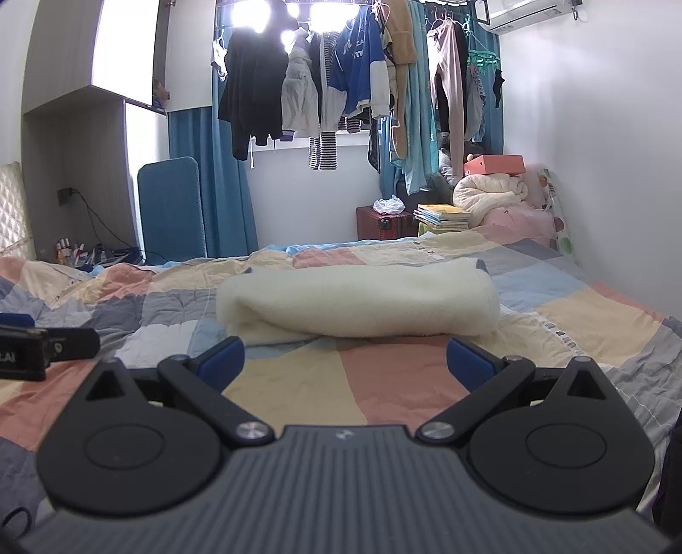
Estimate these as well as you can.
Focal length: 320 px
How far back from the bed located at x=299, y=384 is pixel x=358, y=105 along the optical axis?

My estimate is 1.0 m.

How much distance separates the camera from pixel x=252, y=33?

1.2 m or so.

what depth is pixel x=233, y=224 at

About 2.2 m.

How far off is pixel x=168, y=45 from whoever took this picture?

Depth: 1.7 m.

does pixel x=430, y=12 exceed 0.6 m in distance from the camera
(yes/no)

Yes.

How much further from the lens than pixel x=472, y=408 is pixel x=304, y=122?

By about 1.6 m.

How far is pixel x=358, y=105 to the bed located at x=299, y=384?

Around 1.4 m, point to point.

